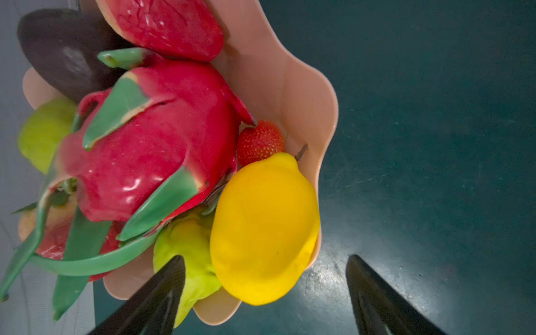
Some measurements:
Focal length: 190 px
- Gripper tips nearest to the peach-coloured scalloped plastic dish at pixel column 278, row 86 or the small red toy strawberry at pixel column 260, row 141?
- the small red toy strawberry
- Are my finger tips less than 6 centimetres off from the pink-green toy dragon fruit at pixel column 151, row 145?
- no
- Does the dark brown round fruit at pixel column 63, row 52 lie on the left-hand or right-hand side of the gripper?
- left
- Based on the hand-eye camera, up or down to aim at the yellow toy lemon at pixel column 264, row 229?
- up
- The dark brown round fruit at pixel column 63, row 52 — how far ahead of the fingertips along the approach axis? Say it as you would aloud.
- seven centimetres
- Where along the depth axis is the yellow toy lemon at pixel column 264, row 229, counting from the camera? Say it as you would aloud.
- ten centimetres
